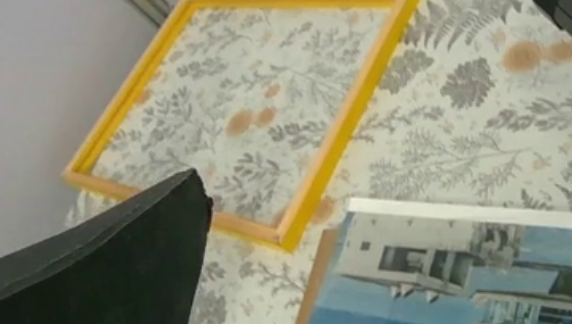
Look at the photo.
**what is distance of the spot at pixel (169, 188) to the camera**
The spot at pixel (169, 188) sits about 137 mm away.

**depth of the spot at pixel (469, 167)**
Around 614 mm.

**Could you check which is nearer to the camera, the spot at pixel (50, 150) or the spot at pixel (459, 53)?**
The spot at pixel (459, 53), by the look of it.

